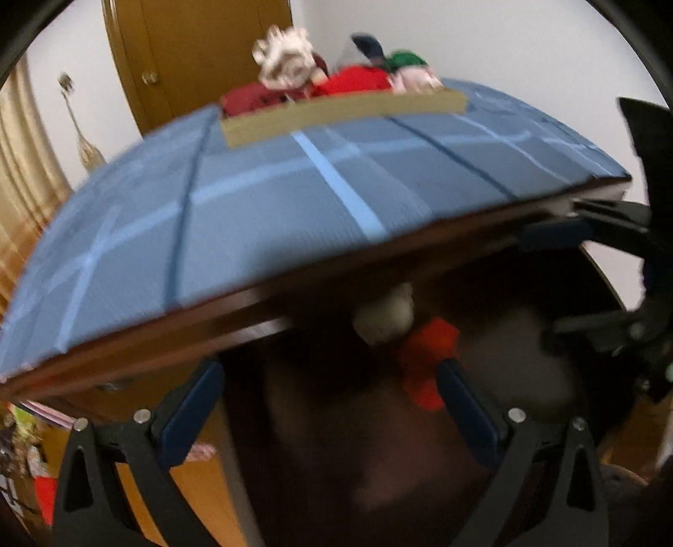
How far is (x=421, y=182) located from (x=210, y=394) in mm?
151

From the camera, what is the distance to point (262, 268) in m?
0.106

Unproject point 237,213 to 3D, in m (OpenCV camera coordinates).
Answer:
(-0.051, -0.041, 0.131)

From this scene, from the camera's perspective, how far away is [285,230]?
4.64 inches

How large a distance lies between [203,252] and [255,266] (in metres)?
0.033

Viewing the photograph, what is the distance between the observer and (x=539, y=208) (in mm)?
126

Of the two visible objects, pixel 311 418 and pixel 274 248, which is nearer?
pixel 274 248

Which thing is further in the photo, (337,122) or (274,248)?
(337,122)

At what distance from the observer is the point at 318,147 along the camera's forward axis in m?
0.176

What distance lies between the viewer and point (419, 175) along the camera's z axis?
13.9 centimetres

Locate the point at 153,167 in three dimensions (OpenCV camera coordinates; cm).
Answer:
(-20.2, -13.9, 22.3)

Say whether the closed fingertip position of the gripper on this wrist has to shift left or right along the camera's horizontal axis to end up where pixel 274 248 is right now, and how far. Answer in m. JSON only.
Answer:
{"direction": "left", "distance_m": 0.024}

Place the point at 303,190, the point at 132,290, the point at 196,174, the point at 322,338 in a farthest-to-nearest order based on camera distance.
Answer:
the point at 322,338 → the point at 196,174 → the point at 303,190 → the point at 132,290

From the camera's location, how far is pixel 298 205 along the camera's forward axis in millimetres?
129

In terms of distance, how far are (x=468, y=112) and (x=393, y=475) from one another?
1.350 ft

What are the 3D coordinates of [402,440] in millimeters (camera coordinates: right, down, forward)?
(60, 125, 178)

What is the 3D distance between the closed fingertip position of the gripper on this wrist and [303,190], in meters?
0.091

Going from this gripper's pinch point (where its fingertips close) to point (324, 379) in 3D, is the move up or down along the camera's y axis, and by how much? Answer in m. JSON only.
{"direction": "down", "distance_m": 0.047}

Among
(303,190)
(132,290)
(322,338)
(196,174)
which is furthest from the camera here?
(322,338)

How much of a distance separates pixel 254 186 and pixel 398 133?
5.24 inches

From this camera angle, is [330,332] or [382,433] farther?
[330,332]

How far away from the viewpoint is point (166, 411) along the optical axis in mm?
61

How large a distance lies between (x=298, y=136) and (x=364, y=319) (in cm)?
17.8

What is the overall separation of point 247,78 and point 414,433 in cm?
146.9

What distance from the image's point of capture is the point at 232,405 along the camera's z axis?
0.164 meters

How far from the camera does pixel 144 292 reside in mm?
104

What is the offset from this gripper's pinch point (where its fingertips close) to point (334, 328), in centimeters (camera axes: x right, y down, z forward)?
(0.6, 0.5, 11.8)
